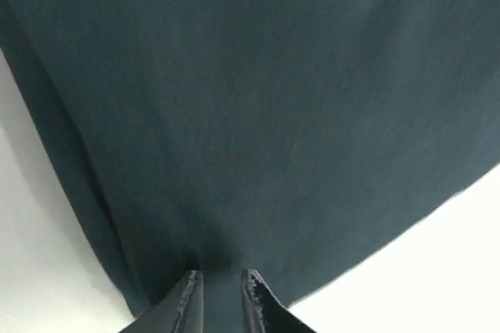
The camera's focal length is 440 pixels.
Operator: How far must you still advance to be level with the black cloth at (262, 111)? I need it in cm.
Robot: 4.7 centimeters
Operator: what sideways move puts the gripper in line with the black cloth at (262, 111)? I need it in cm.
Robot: 1.4 centimeters right
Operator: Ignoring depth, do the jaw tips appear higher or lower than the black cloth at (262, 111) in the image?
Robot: lower
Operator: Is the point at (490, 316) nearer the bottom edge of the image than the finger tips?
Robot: yes
